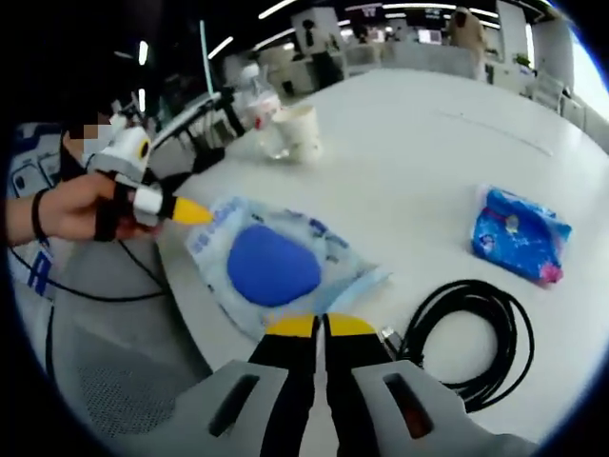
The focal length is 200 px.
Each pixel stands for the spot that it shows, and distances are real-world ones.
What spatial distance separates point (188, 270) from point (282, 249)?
0.150 metres

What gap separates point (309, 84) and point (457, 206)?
4147 mm

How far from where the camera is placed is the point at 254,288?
17.8cm

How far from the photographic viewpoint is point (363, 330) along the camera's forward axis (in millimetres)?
82

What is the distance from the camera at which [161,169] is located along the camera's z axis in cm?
136.7

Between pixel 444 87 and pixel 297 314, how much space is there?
75.9 cm

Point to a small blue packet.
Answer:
[520,234]

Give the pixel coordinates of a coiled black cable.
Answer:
[466,338]

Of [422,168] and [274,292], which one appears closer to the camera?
[274,292]

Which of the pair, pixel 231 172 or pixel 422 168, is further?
pixel 231 172

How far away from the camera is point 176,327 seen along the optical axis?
195mm

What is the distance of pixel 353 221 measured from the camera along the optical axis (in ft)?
0.691

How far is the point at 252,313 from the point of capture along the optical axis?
168 millimetres

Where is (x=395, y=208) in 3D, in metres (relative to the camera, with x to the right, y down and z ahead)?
(0.090, -0.018, 0.206)

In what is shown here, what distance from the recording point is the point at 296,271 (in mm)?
176

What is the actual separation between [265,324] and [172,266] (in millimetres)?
199

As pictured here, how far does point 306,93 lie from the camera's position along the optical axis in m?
3.445

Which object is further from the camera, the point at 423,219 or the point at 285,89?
the point at 285,89

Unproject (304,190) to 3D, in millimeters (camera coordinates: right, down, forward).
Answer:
(-11, -45, 268)
